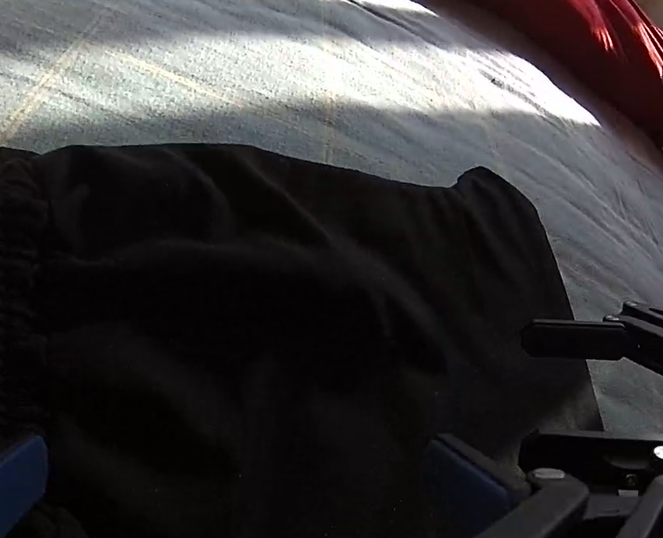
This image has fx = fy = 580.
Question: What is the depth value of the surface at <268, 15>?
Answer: Approx. 424 mm.

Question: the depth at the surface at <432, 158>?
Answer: Approx. 409 mm.

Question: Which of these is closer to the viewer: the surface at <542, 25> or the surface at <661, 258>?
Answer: The surface at <661, 258>.

